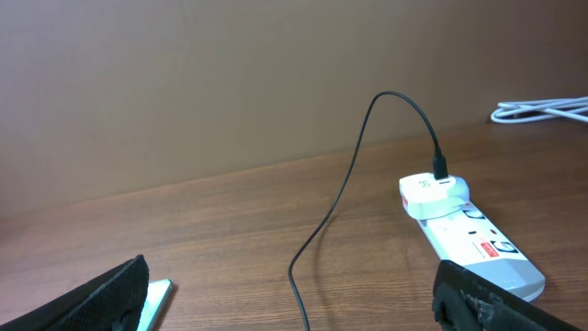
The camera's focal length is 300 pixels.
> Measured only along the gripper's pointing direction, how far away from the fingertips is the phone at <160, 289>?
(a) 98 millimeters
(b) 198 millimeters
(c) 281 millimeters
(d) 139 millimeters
b
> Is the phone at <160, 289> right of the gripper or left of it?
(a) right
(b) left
b
